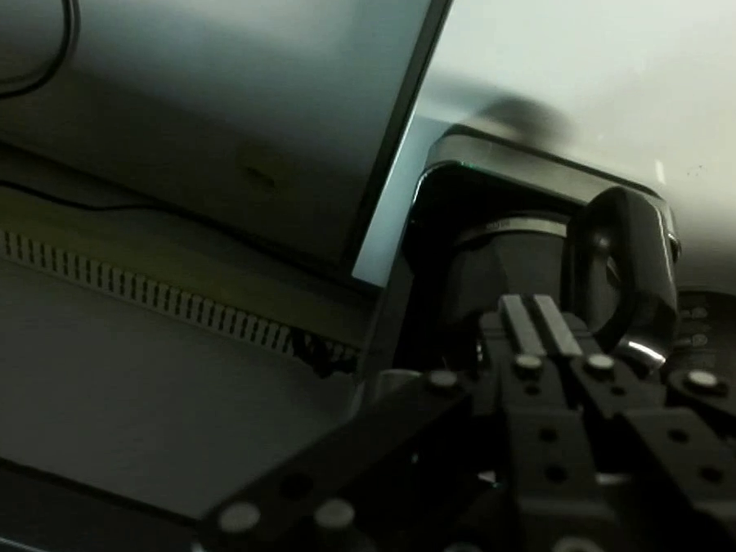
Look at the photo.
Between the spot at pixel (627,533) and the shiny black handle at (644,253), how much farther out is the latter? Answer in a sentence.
Depth difference is 239 millimetres.
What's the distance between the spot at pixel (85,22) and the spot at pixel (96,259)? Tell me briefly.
247 millimetres or so.
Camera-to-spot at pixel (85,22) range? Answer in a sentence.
I'd estimate 648 millimetres.
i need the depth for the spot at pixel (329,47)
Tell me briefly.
Roughly 594 millimetres from the viewpoint.
